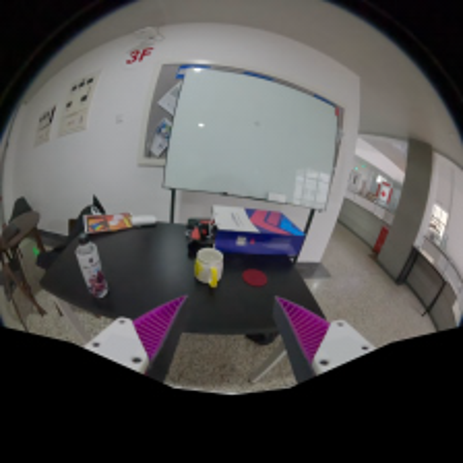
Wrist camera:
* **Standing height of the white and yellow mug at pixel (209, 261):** 3 inches.
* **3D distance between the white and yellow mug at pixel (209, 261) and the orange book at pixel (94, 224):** 25 inches.
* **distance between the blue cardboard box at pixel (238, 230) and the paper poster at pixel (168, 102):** 51 inches.
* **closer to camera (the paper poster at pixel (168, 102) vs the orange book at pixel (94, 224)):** The orange book.
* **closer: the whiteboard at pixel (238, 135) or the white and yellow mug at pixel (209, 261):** The white and yellow mug.
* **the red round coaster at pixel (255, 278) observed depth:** 25 inches.
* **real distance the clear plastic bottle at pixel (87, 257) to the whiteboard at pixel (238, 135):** 42 inches.
